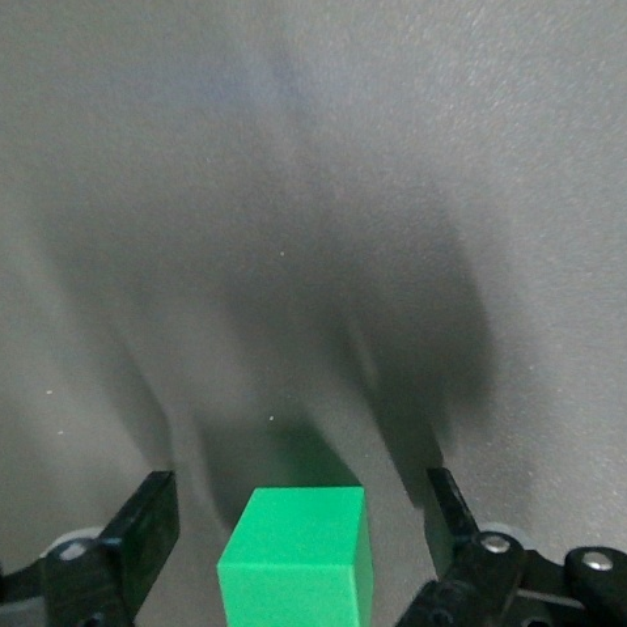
[request] Is the green cube at x=296, y=568 within a radius of 18 millimetres around the gripper fingertips? (yes/no)
[reply] no
